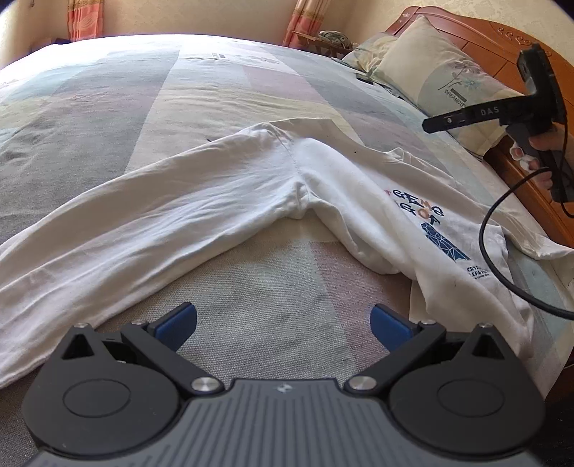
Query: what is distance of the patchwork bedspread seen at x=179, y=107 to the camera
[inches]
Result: 13.4
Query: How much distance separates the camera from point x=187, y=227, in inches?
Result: 7.8
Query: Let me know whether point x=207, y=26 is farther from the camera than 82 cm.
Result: Yep.
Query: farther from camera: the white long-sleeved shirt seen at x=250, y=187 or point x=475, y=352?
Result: white long-sleeved shirt seen at x=250, y=187
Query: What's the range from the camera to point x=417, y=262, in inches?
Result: 7.9
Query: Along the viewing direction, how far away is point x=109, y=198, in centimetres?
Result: 18.0
